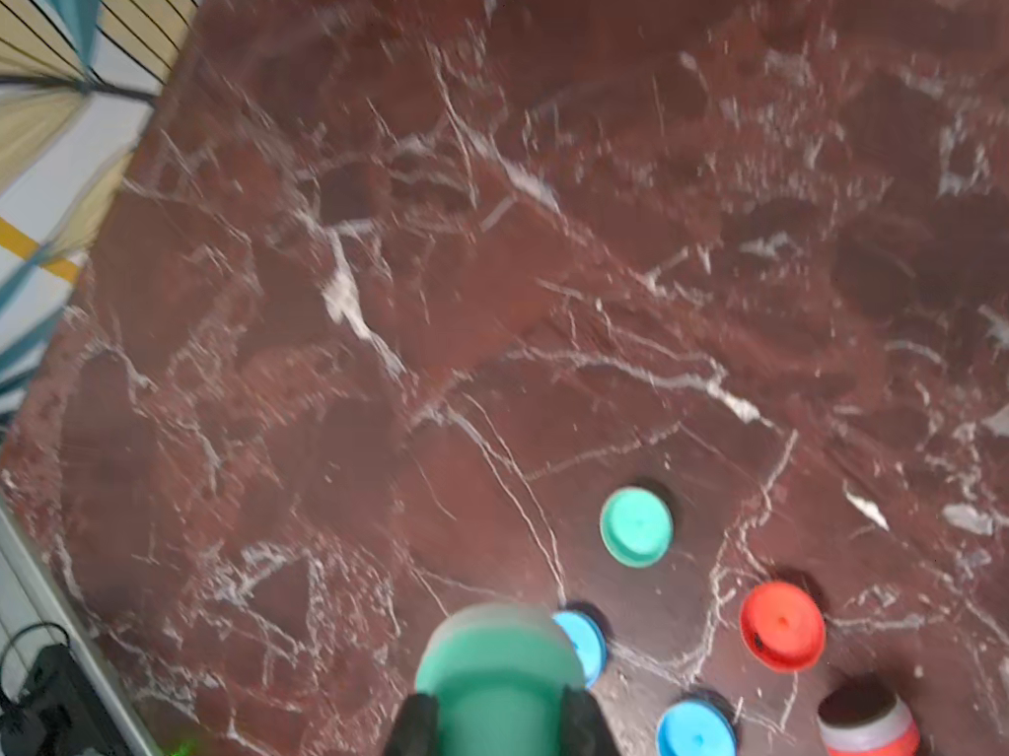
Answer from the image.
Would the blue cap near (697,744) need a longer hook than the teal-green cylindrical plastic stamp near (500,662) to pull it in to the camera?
Yes
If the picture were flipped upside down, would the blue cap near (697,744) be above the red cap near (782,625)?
Yes
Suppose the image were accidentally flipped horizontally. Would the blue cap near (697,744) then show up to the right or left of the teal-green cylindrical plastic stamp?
Left
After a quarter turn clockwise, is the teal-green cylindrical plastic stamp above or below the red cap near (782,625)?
Above
